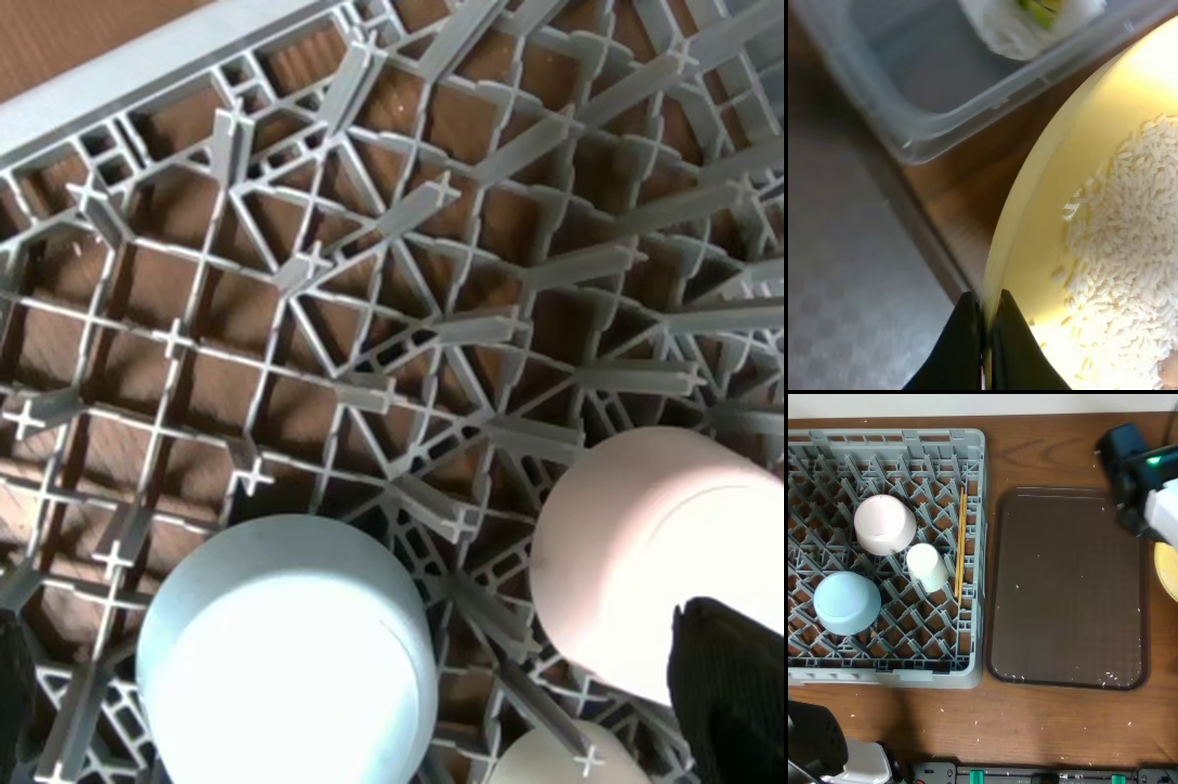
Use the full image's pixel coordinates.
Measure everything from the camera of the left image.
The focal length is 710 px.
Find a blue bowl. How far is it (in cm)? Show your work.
Pixel: (286, 652)
Edges: (138, 649), (432, 649)
Size in pixels = 432 − 138 = 294 px
True size ≈ 11.1 cm
Distance = focal length × true size / size in pixels = 710 × 11.1 / 294 = 26.8 cm
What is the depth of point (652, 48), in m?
0.363
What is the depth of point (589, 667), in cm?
30.1
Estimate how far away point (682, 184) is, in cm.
36.5
